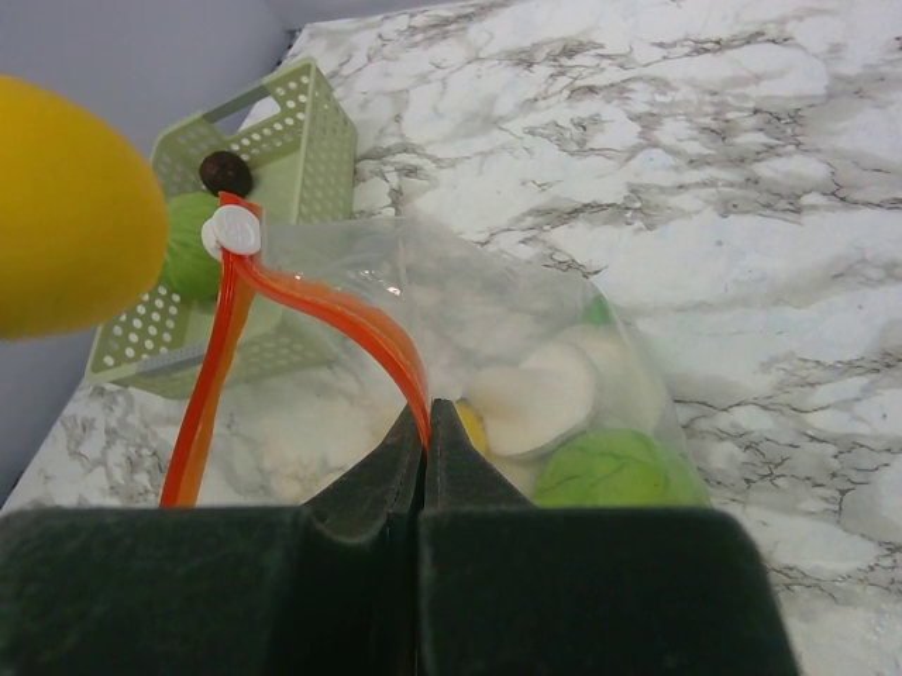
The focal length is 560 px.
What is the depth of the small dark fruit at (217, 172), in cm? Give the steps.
Physical span ≈ 5.2 cm
Opposite edges: (199, 172), (251, 174)
Span in pixels = √((251 − 199)² + (174 − 172)²) = 52 px
Depth = focal length × physical span / span in pixels = 560 × 5.2 / 52 = 56.0 cm
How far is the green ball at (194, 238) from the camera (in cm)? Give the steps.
Physical span ≈ 9.8 cm
Opposite edges: (188, 299), (199, 192)
Span in pixels = √((199 − 188)² + (299 − 192)²) = 108 px
Depth = focal length × physical span / span in pixels = 560 × 9.8 / 108 = 50.8 cm
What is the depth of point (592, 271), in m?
0.385
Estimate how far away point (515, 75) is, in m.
0.506
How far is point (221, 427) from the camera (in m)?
0.478
